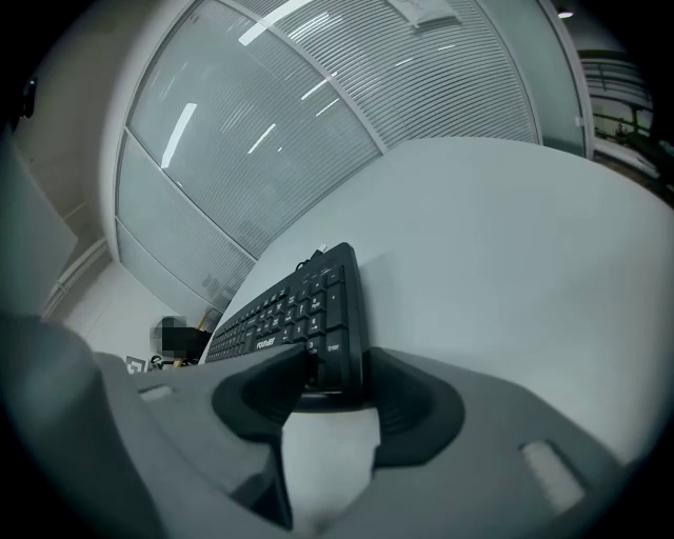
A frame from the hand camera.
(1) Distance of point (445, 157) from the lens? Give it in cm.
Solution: 29.9
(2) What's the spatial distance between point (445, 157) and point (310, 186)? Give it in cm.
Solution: 79.0
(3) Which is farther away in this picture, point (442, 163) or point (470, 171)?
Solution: point (442, 163)
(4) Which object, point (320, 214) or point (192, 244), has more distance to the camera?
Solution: point (192, 244)
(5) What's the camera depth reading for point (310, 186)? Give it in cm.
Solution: 91.7
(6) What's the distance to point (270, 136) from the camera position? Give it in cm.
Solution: 71.8
